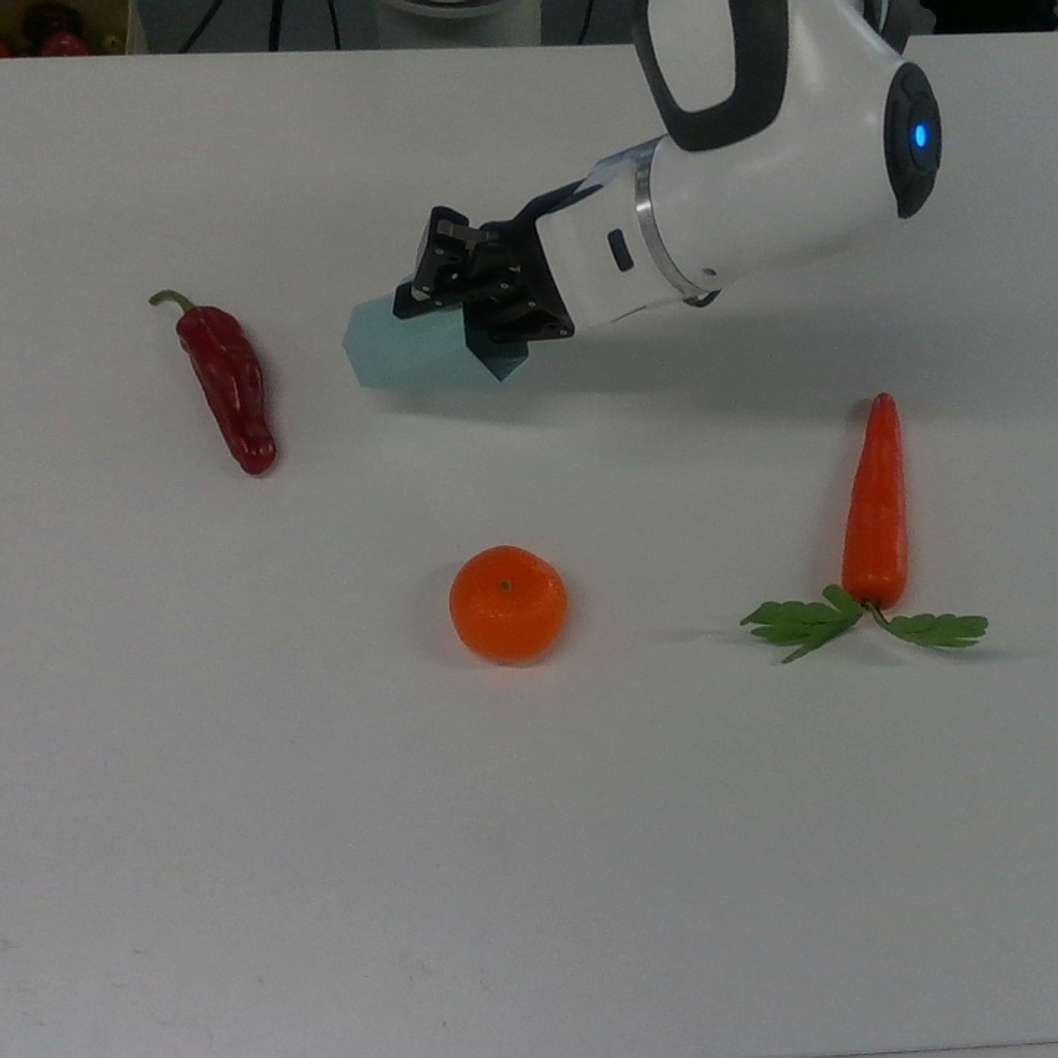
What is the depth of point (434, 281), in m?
0.798
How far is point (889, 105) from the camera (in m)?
0.607
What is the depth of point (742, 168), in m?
0.643
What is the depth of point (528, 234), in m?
0.744
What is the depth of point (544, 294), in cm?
75.1
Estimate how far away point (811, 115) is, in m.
0.619
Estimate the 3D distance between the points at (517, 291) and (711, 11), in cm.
22.7
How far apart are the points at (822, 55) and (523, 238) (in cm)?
20.1
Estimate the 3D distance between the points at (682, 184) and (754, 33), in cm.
8.3
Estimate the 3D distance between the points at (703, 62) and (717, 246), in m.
0.092
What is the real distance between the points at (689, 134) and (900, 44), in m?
0.152
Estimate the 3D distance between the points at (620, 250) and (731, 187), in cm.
6.7
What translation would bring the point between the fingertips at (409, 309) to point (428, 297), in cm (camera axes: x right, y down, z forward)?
1.7, 0.0, -4.2
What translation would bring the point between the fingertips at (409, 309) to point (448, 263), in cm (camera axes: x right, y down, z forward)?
3.0, -2.1, -4.6
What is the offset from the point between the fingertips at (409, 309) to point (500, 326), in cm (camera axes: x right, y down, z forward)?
6.1, 1.4, -1.8
